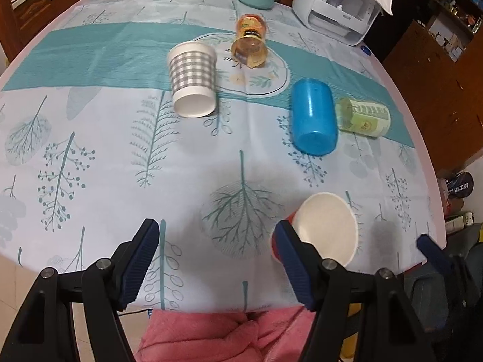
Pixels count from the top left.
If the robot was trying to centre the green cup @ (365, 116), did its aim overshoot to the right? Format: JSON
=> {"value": "no"}
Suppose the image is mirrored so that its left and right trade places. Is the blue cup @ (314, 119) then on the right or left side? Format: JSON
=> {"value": "left"}
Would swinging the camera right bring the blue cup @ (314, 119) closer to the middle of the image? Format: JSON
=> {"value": "yes"}
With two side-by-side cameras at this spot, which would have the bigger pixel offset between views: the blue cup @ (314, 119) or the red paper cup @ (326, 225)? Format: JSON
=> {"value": "the red paper cup"}
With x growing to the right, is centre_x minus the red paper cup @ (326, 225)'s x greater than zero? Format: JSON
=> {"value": "no"}
